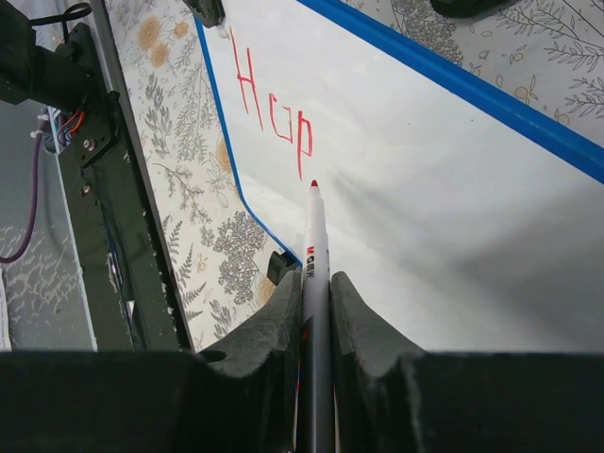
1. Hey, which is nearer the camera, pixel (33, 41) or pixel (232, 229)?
pixel (232, 229)
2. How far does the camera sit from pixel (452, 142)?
5.0 inches
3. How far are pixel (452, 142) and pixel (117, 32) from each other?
21.1 inches
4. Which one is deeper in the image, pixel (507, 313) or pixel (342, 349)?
pixel (507, 313)
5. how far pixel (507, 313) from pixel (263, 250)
9.7 inches
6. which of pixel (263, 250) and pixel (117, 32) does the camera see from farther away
pixel (117, 32)
